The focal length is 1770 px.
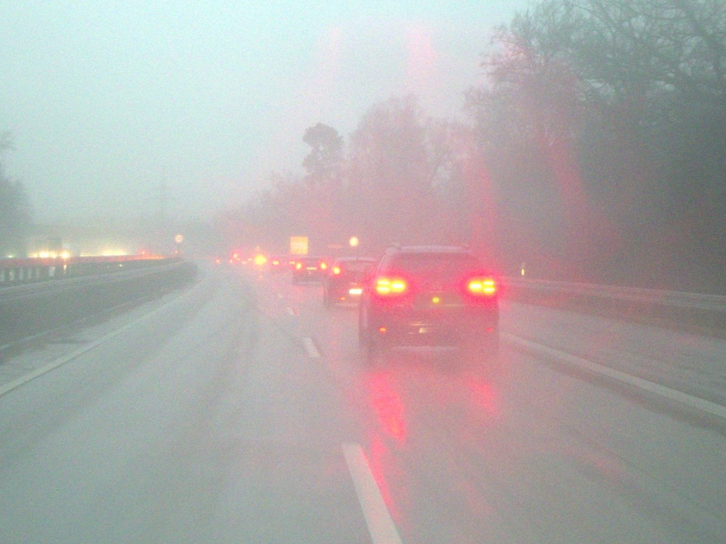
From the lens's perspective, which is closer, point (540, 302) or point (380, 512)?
point (380, 512)

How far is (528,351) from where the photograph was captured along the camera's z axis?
76.7 ft

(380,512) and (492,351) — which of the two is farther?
(492,351)

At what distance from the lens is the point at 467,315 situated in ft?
76.8

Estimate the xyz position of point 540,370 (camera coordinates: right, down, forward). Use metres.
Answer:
(2.34, 1.29, 23.37)

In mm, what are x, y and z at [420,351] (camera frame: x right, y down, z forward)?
(757, 1040, 23341)

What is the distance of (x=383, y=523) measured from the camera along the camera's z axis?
10.1 metres

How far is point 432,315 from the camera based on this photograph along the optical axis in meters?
23.5

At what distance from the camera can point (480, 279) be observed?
77.0 feet

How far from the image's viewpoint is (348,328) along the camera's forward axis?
23.6 metres

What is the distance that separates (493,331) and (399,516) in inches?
530

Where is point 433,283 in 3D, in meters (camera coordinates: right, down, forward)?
(0.92, 0.15, 23.42)

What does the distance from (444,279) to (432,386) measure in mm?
1406

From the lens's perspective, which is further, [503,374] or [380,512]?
[503,374]

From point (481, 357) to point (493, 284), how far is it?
0.98 metres

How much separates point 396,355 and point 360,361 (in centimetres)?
48

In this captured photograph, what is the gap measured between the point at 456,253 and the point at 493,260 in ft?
1.66

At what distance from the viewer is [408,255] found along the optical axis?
23497 millimetres

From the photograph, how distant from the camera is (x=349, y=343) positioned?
76.9 ft

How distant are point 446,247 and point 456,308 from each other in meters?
0.83

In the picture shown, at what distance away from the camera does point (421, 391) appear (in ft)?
76.9
